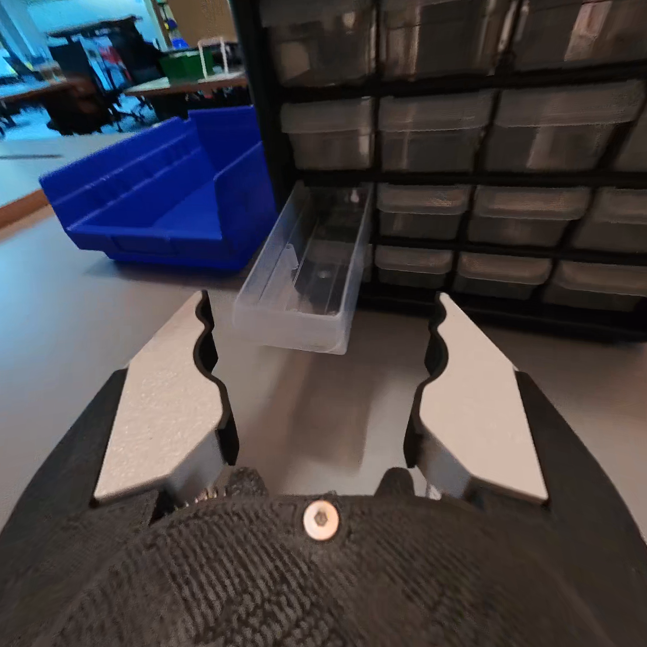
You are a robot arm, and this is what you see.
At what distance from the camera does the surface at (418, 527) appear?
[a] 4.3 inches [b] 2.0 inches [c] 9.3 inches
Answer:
[b]
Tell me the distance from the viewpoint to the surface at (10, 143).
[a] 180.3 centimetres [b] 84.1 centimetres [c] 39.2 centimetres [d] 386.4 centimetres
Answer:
[b]
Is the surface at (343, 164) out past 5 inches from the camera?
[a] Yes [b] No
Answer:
[a]
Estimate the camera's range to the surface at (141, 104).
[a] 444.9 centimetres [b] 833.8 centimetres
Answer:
[a]
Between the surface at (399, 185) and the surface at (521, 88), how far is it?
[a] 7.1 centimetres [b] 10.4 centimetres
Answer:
[a]
